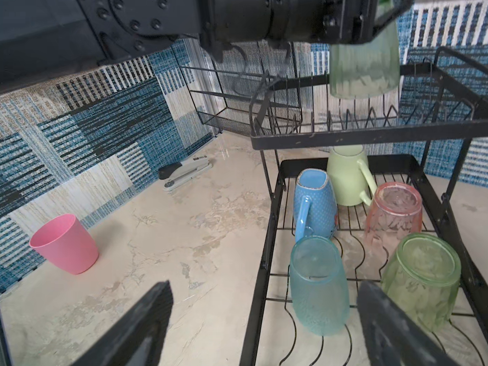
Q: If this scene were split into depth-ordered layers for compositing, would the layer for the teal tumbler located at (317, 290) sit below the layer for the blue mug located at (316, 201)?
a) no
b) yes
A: a
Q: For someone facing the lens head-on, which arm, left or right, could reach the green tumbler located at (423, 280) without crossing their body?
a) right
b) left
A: b
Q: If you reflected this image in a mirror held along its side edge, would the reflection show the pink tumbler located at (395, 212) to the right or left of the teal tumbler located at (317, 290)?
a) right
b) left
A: b
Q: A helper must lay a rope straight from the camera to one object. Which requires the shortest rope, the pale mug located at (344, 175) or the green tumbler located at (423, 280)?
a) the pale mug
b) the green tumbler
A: b
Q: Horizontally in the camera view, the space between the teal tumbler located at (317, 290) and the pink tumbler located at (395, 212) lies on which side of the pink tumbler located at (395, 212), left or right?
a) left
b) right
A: a
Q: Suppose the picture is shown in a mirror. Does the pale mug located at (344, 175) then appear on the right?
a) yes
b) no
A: b
